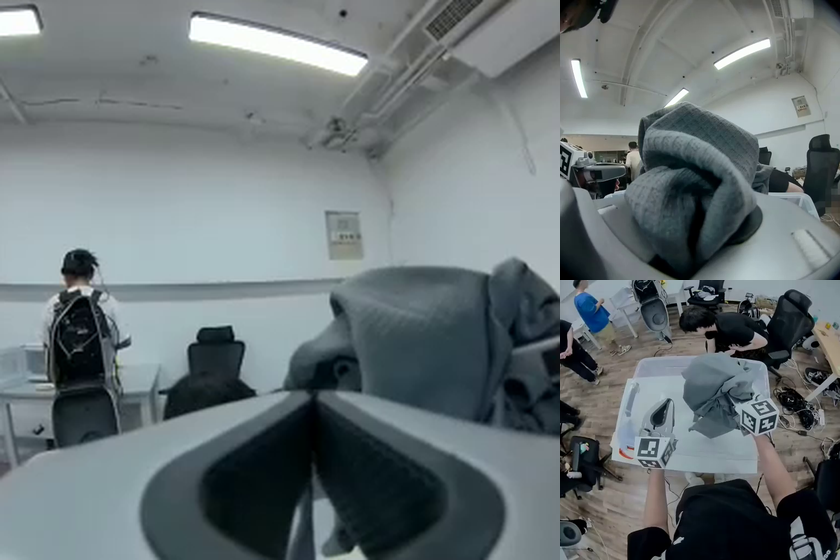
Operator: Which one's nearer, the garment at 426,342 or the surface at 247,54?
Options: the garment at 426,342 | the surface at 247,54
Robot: the garment at 426,342
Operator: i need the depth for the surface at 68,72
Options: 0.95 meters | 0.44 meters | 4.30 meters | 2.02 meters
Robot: 2.02 meters
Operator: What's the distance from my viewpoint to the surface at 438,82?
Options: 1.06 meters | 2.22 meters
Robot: 2.22 meters
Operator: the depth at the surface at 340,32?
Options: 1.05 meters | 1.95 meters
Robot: 1.95 meters
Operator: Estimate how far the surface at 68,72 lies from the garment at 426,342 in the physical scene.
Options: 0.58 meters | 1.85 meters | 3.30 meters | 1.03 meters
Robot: 3.30 meters
